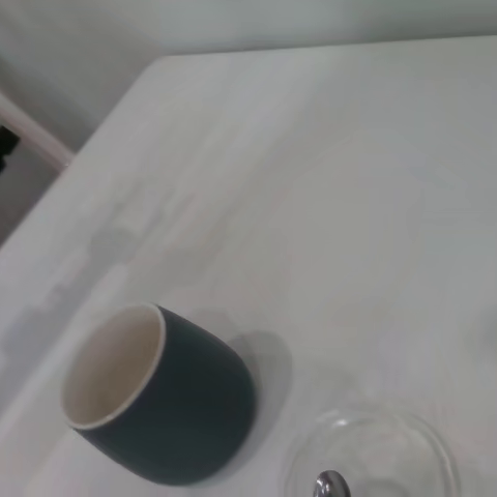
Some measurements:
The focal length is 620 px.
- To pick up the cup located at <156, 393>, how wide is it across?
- about 4 inches
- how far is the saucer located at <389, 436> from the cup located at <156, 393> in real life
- about 5 inches
